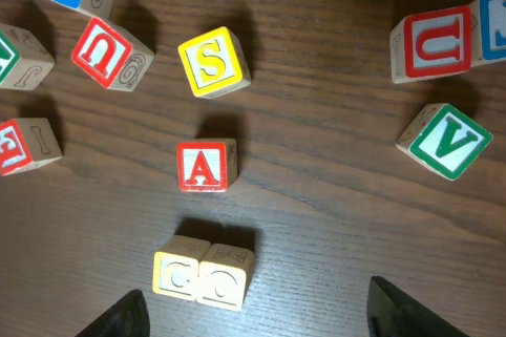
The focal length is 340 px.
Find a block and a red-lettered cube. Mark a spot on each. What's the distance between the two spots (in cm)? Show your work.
Block: pixel (443, 141), depth ≈ 17.3 cm
Red-lettered cube: pixel (207, 155), depth ≈ 19.7 cm
Difference across the image ≈ 12.3 cm
Depth difference = 19.7 - 17.3 = 2.4 cm
Distance = sqrt(difference across the image^2 + depth difference^2) = sqrt(12.3^2 + 2.4^2) = 12.5 cm
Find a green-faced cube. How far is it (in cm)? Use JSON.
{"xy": [9, 57], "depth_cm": 20.6}
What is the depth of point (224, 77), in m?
0.185
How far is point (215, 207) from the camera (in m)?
0.235
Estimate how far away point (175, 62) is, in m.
0.219
